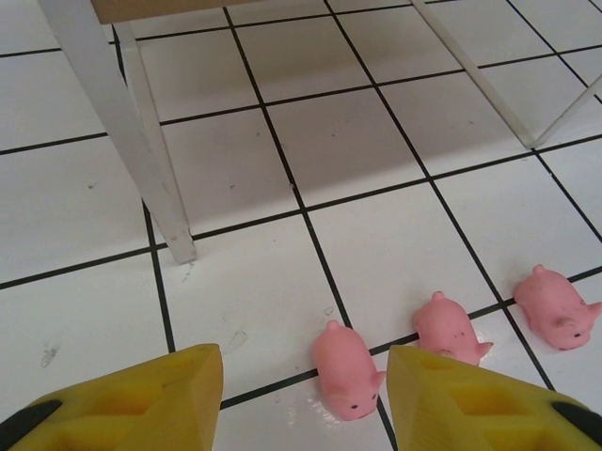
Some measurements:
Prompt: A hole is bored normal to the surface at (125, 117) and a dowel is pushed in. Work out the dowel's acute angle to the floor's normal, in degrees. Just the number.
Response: 89

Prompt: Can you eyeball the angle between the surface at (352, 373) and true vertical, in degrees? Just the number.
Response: 89

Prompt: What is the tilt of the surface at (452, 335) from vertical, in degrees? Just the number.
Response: 78

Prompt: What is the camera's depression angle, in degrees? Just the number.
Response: 62

